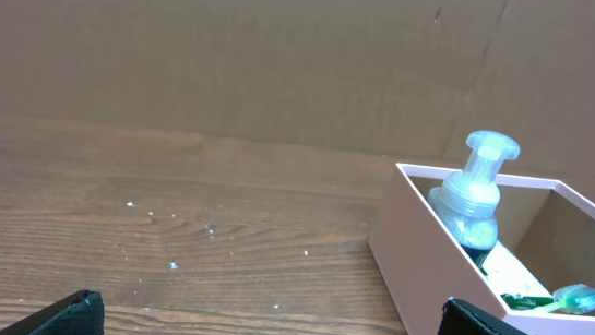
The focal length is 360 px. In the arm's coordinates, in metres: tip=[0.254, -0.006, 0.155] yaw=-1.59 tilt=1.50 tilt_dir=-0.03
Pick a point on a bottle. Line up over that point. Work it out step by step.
Bottle: at (474, 202)
Spot straight below the gripper: below the picture
Offset right in the picture: about 0.166 m
Offset up in the picture: about 0.164 m
Picture right, in the arm's axes = (cos(yaw), sin(yaw)) = (cos(-1.59), sin(-1.59)) = (-0.019, -1.000)
Picture up, in the arm's axes = (-sin(yaw), cos(yaw)) = (1.000, -0.019)
Move = offset right * picture right + offset up * picture up = 0.166 * (-0.019, -1.000) + 0.164 * (1.000, -0.019) = (0.161, -0.169) m
Goal = tip + move = (0.254, -0.006) + (0.161, -0.169) = (0.415, -0.175) m
Distance to move = sqrt(0.161^2 + (-0.169)^2) = 0.233 m
Lined up already (within 0.02 m)? 0.233 >= 0.02, so no
